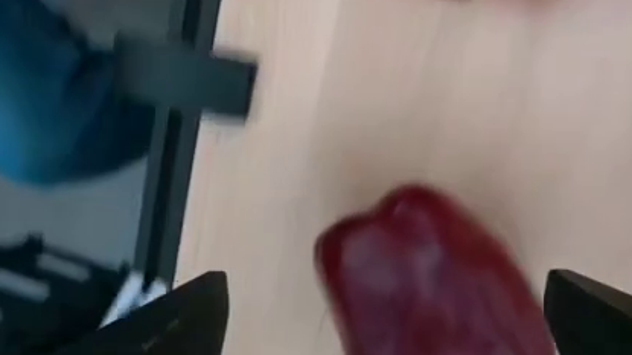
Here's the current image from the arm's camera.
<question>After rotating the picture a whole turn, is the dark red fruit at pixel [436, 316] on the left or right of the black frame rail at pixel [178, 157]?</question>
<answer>Right.</answer>
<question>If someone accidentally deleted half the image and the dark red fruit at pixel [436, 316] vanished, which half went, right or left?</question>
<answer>Right.</answer>
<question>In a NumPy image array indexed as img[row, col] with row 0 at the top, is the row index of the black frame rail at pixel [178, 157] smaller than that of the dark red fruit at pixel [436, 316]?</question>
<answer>Yes.</answer>
